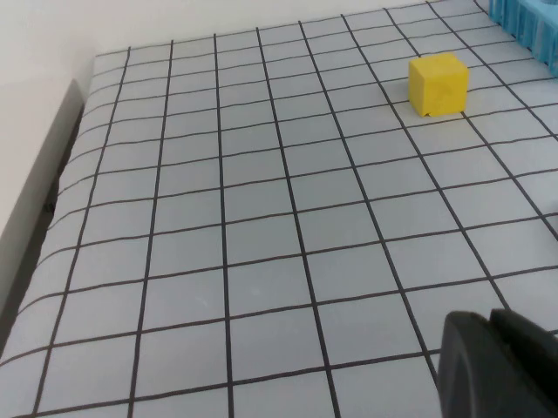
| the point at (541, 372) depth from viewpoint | 0.09 meters. |
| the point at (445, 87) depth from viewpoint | 0.44 meters. |
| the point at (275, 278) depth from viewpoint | 0.32 meters. |
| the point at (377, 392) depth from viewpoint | 0.26 meters. |
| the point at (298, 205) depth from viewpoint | 0.37 meters. |
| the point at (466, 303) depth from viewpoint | 0.29 meters. |
